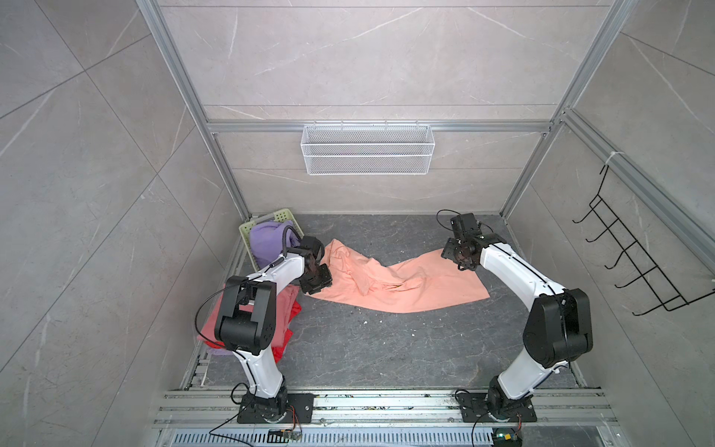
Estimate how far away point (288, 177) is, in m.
1.118
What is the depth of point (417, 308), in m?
0.944
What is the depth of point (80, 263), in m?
0.539
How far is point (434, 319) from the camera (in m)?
0.918
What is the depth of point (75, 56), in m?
0.528
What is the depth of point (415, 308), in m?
0.939
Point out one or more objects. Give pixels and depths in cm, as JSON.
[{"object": "white wire mesh basket", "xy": [328, 153], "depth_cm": 95.3}]
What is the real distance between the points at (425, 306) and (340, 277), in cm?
32.2
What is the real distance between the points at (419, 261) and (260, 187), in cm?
73.5
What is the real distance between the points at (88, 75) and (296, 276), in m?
0.594
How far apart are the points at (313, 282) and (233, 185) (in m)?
0.581
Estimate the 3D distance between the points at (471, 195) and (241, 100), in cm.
96.1
